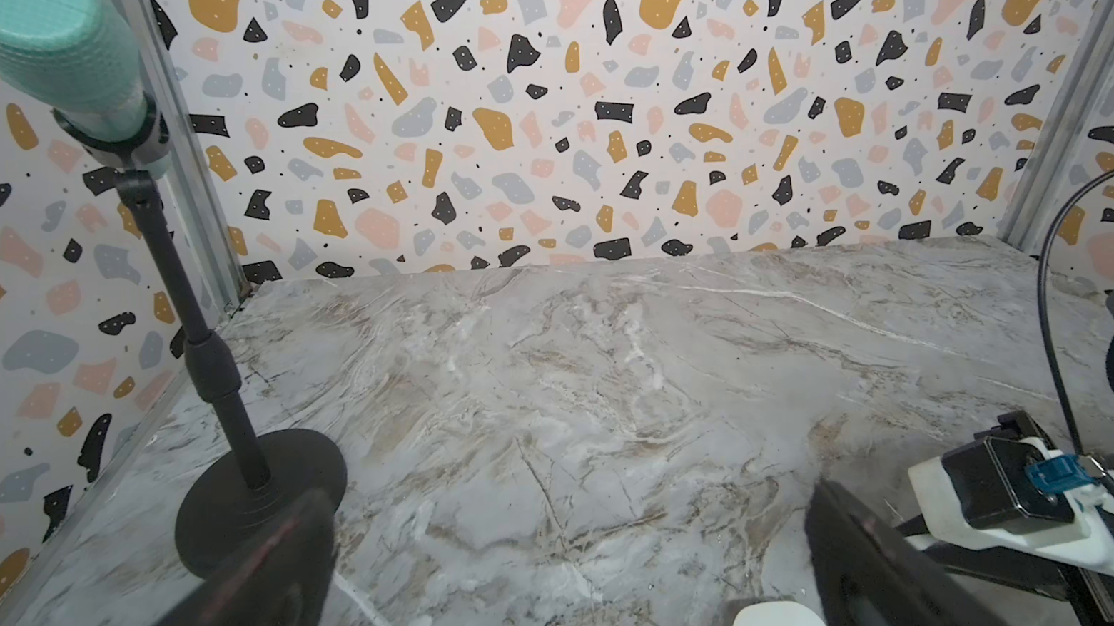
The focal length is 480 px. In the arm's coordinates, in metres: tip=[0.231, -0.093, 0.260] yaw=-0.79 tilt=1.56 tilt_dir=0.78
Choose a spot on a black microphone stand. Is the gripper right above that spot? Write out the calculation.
Black microphone stand: pixel (260, 485)
Where the gripper would land: below the image
Error right in the image ≈ -0.227 m
Error up in the image ≈ 0.190 m
Image right, in the arm's axes = (cos(yaw), sin(yaw)) = (cos(-0.79), sin(-0.79)) = (0.704, -0.710)
Image up, in the arm's axes = (-sin(yaw), cos(yaw)) = (0.710, 0.704)
Move = error right × image right + error up × image up = -0.227 × (0.704, -0.710) + 0.190 × (0.710, 0.704) = (-0.025, 0.295) m
Goal = tip + move = (0.231, -0.093) + (-0.025, 0.295) = (0.206, 0.202) m
Distance to move = √((-0.025)² + 0.295²) = 0.296 m
Lined up (within 0.02 m)? 0.296 ≥ 0.02, so no
